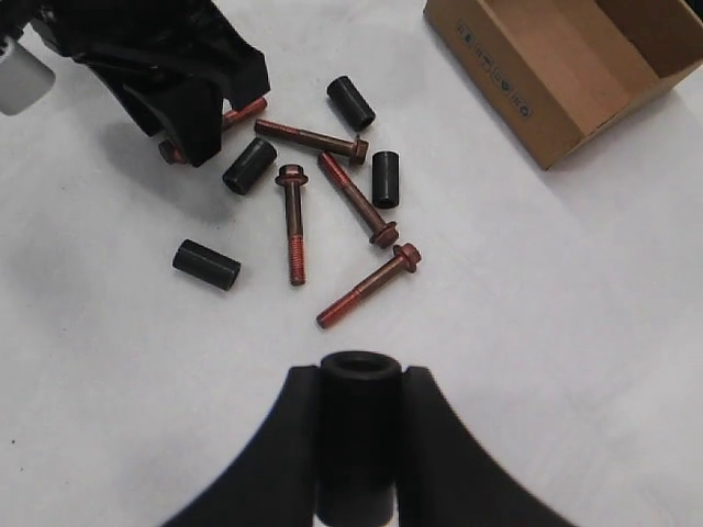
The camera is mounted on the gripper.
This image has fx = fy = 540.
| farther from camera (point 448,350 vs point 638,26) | point 638,26 |
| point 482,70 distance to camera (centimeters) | 37.4 |
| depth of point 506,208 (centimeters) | 36.7 |
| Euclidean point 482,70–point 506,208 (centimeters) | 9.7 |
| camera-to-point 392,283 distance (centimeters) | 33.5 |
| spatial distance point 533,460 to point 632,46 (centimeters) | 32.5 |
